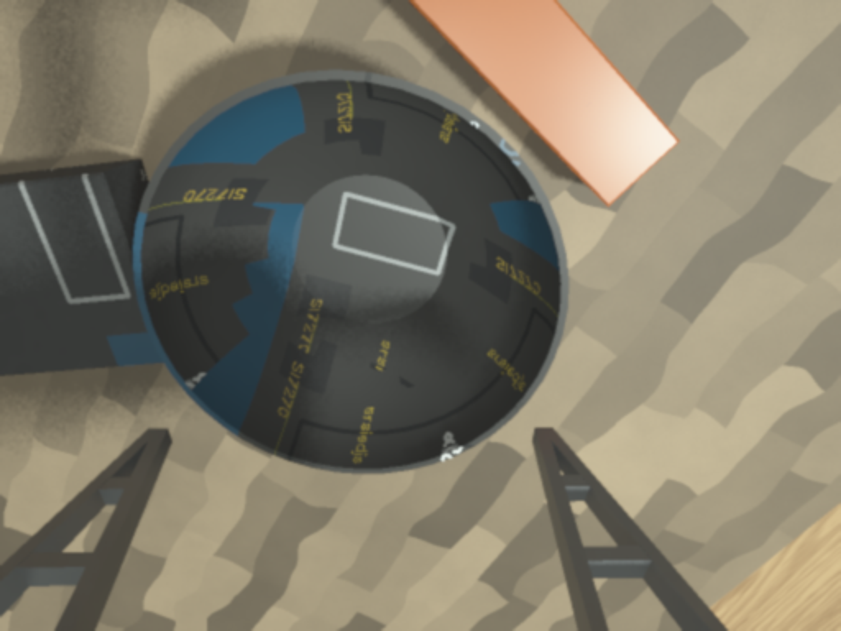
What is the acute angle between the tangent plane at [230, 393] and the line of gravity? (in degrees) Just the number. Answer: 23
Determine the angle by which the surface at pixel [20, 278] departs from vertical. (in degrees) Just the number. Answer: 90
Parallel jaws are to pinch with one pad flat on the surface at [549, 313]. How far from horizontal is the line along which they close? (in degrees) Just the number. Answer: 17
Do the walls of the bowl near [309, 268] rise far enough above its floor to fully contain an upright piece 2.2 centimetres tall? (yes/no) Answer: Yes
